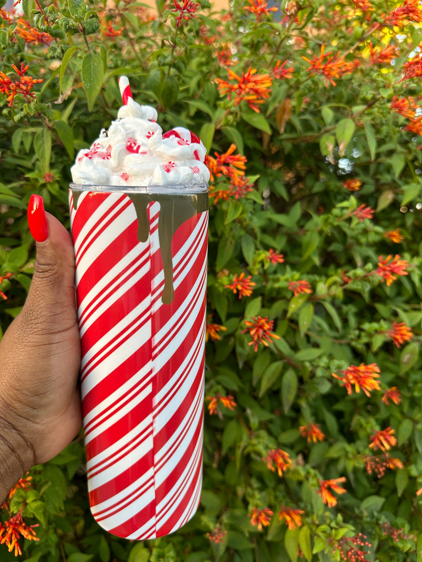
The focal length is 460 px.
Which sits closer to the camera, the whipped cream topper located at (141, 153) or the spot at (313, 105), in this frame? the whipped cream topper located at (141, 153)
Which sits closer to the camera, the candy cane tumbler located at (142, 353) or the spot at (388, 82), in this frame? the candy cane tumbler located at (142, 353)
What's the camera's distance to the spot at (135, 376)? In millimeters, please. 257 mm, roughly.
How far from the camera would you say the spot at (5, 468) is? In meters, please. About 0.278 m.
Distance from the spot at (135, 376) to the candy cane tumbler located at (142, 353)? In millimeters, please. Estimated: 15 mm.
